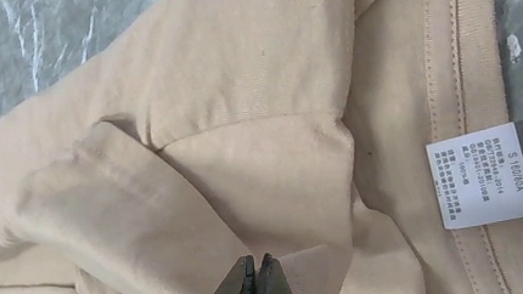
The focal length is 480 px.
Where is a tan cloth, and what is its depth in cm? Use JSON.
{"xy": [78, 227], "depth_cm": 21.6}
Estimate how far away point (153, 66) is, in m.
0.213
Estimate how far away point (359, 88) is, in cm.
18.1
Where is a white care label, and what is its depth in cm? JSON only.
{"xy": [478, 167], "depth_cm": 15.9}
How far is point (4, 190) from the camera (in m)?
0.313
